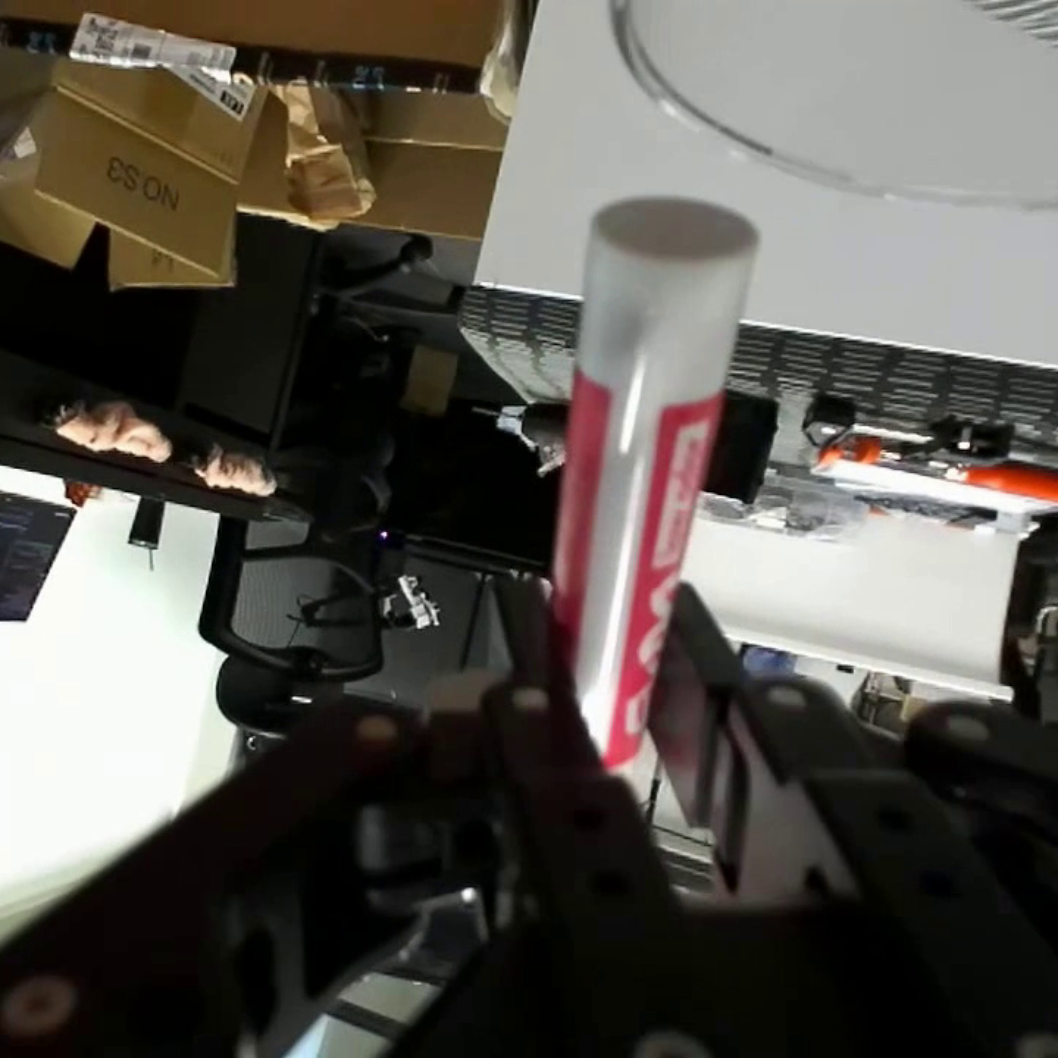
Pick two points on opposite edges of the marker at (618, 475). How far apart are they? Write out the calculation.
Actual size: about 1.6 cm
Edges: (565, 463), (700, 494)
Size in the image = sqrt((700 - 565)^2 + (494 - 463)^2) = 139 px
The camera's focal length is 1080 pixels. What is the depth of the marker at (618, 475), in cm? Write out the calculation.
Depth = focal length * actual size / size in the image = 1080 * 1.6 / 139 = 12.4 cm
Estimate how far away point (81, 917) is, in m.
0.09
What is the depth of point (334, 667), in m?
2.96
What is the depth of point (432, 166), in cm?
120.3
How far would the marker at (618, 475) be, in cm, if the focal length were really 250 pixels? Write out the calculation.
Depth = focal length * actual size / size in the image = 250 * 1.6 / 139 = 2.9 cm
